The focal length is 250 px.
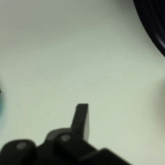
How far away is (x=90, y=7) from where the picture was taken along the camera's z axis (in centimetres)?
25.0

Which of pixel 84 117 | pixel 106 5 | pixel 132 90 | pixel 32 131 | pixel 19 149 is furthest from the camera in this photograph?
pixel 32 131

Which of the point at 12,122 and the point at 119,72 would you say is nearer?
the point at 119,72

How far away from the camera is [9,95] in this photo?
0.289 meters

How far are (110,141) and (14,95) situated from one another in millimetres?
120

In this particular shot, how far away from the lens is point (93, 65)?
266 mm

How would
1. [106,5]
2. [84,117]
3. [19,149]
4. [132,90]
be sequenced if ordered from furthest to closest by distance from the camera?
1. [132,90]
2. [106,5]
3. [84,117]
4. [19,149]

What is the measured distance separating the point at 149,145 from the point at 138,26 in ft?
0.437

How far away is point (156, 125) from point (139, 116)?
0.87 inches

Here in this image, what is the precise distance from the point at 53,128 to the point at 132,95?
0.097 m

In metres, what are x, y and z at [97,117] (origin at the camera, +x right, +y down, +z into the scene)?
(0.017, 0.039, 0.282)

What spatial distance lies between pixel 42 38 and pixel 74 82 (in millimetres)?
57

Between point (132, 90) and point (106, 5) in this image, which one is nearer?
point (106, 5)

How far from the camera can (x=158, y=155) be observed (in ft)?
0.932

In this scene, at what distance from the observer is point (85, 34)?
0.846 ft

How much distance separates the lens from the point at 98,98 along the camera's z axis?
27.6cm

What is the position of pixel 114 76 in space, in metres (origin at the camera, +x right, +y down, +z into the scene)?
(0.034, -0.007, 0.266)

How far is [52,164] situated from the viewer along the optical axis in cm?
11.5

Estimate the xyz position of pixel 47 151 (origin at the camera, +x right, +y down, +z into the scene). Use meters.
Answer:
(-0.015, 0.031, 0.116)

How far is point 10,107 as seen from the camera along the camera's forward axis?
0.962 ft

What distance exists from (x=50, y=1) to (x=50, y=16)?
14mm

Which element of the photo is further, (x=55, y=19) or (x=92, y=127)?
(x=92, y=127)

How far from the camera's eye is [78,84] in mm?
274
